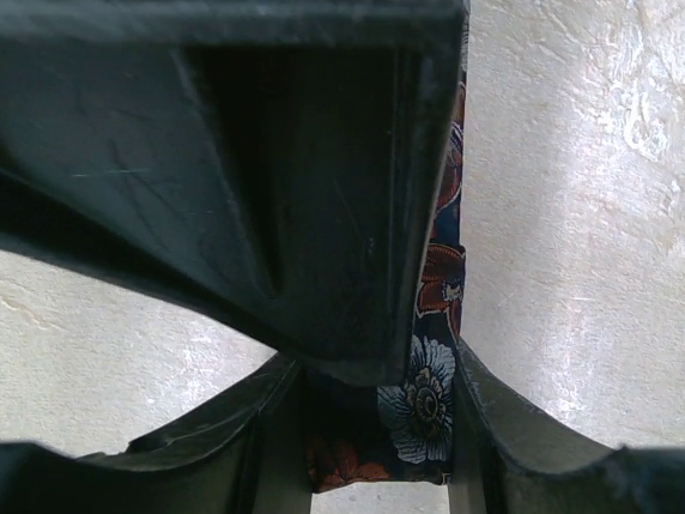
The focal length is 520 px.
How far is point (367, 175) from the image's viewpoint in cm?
6.7

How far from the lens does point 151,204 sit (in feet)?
0.246

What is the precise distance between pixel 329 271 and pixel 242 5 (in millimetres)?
44

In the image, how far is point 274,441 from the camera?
8.9cm

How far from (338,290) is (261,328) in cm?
1.8

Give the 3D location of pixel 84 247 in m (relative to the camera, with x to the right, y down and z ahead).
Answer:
(-0.035, -0.001, 0.077)

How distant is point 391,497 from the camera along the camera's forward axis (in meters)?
0.166

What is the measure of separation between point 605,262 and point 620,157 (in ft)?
0.102

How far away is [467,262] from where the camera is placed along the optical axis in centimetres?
15.1

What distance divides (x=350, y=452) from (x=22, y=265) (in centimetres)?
11.5

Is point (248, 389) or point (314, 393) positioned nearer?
point (248, 389)

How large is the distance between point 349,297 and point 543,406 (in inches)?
3.99

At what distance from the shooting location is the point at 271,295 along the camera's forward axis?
87mm

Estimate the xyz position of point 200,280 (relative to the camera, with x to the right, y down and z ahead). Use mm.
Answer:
(-22, 4, 86)

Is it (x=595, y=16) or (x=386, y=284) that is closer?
(x=386, y=284)

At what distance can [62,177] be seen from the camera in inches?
2.85

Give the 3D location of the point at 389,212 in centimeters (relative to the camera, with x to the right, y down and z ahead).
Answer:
(0.7, -0.6, 7.0)

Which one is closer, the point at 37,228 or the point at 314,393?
the point at 37,228

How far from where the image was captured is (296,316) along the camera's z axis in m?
0.091

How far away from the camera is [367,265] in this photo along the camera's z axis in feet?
0.259

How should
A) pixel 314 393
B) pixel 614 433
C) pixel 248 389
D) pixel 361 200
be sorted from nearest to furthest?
pixel 361 200 < pixel 248 389 < pixel 314 393 < pixel 614 433

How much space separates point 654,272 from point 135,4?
15.0 cm

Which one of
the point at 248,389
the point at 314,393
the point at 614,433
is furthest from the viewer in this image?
the point at 614,433
